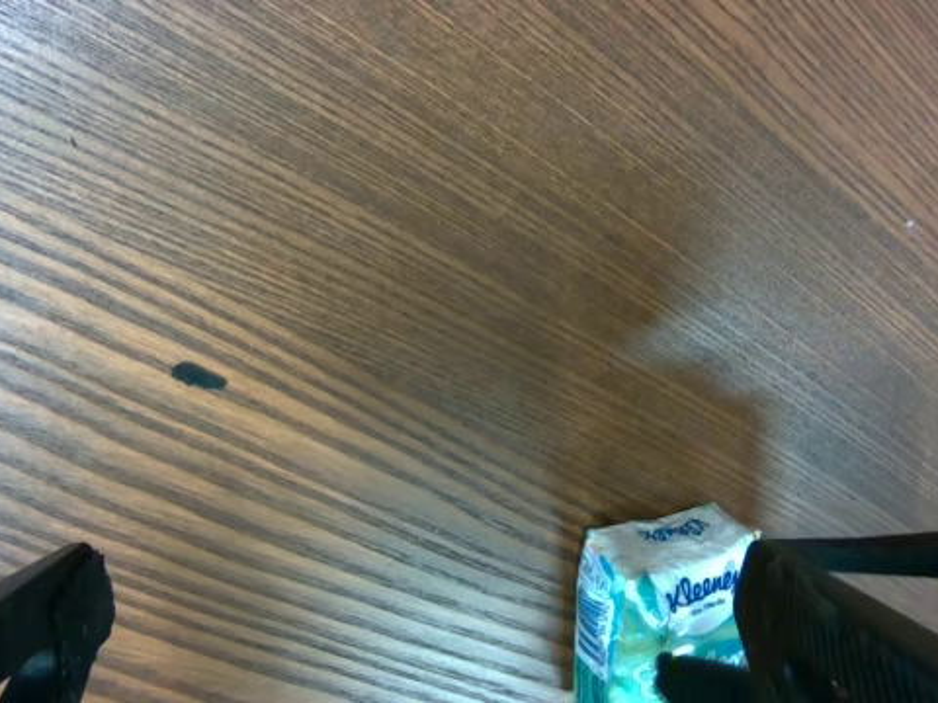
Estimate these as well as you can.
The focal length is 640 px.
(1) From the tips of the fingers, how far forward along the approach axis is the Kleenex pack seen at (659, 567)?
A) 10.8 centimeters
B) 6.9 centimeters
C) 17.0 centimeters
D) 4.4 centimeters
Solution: B
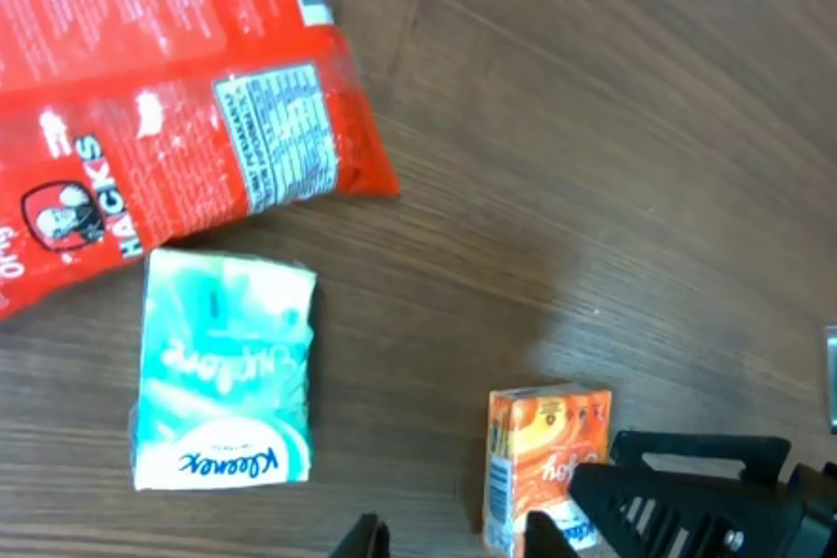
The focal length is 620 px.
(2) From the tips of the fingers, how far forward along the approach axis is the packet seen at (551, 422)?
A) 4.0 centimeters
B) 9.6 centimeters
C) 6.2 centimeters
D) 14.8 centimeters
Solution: D
